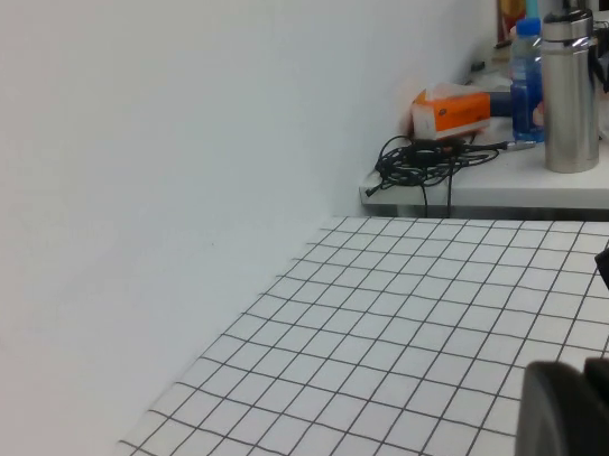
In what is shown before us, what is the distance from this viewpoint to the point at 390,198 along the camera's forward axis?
3.700 feet

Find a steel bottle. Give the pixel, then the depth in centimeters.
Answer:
[571, 89], 97.1 centimeters

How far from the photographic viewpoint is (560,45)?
0.951 metres

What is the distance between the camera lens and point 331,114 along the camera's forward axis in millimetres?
1038

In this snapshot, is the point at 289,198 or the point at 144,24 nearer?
the point at 144,24

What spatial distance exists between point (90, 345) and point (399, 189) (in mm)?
613

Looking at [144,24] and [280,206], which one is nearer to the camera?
[144,24]

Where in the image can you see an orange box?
(451, 112)

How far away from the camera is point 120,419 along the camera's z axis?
720 millimetres

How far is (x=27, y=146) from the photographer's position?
588mm

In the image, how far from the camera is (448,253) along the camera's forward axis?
939 mm

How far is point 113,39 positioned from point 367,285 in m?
0.441

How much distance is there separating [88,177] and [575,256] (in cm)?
60.9

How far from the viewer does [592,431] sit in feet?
0.280

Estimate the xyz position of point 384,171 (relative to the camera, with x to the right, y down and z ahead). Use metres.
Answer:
(0.134, -0.095, 1.149)

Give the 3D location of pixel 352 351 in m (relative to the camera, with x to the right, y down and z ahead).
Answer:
(0.056, 0.142, 0.780)

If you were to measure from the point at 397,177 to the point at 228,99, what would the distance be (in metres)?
0.404

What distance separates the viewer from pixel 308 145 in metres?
0.989
